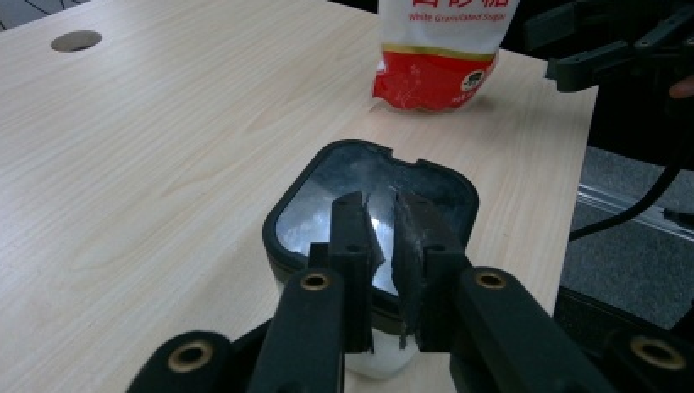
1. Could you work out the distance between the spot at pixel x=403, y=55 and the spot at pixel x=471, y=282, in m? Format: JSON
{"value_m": 0.248}
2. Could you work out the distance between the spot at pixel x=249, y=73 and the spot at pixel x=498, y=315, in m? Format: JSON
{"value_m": 0.359}
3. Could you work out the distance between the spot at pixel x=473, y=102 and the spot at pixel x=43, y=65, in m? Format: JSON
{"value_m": 0.423}
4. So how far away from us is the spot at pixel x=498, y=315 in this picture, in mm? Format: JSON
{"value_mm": 61}
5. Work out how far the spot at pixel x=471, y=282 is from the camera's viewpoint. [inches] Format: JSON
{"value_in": 2.8}
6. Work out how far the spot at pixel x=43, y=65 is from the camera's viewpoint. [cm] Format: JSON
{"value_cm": 36.4}
